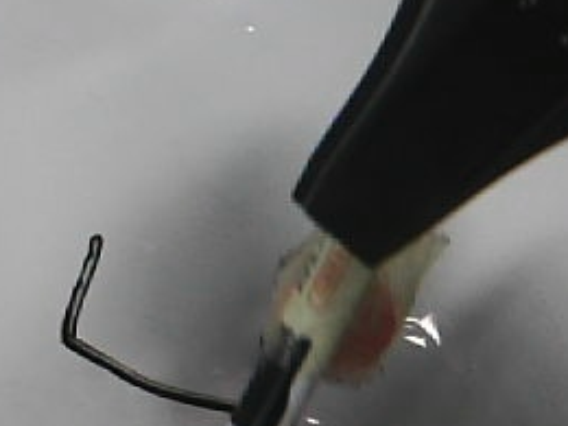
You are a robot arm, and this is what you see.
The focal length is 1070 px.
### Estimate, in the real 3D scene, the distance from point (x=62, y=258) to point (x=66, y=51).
It comes to 6.8cm.

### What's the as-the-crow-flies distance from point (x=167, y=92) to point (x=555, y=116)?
They're about 13.6cm apart.

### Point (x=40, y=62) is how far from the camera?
It's roughly 30.2cm from the lens.

